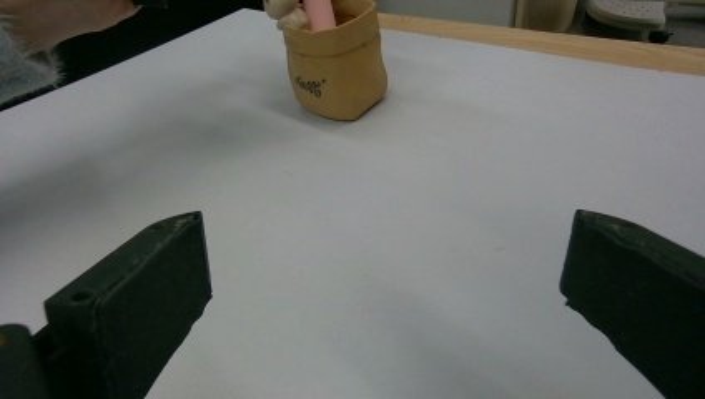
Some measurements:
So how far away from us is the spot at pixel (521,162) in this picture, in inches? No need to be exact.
About 9 inches from the camera.
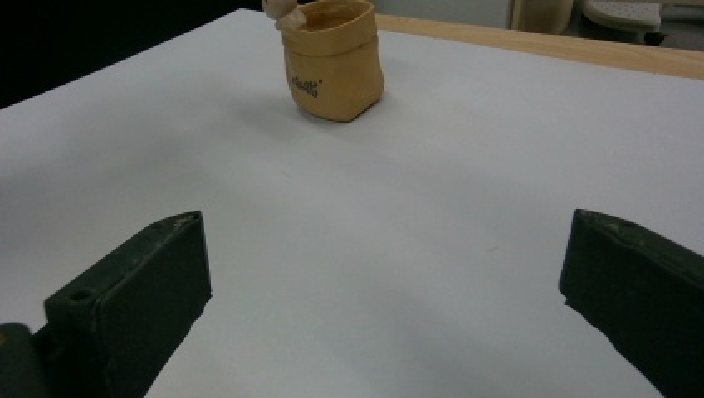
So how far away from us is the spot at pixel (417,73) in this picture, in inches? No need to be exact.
About 14 inches from the camera.
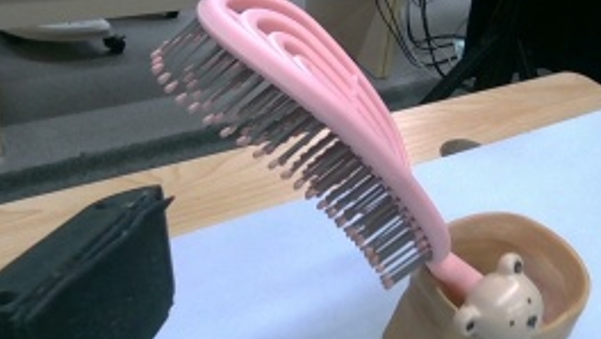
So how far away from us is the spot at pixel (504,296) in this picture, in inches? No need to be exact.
About 7 inches from the camera.
